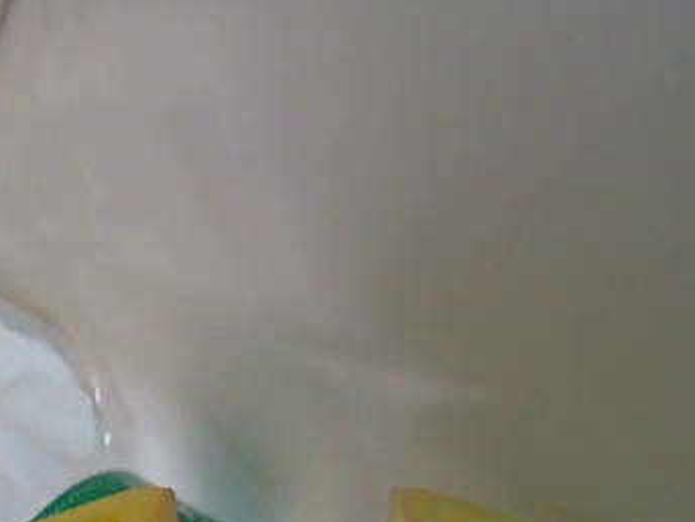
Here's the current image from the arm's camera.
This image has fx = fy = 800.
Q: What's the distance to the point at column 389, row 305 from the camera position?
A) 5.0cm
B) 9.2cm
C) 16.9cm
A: B
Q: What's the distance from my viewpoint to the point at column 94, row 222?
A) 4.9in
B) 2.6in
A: A
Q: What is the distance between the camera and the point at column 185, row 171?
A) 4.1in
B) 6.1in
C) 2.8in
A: A
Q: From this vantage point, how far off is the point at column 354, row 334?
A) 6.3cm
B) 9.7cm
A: B
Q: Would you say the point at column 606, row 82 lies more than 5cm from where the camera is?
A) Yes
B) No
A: A
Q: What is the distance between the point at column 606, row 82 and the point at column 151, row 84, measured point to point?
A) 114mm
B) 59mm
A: B
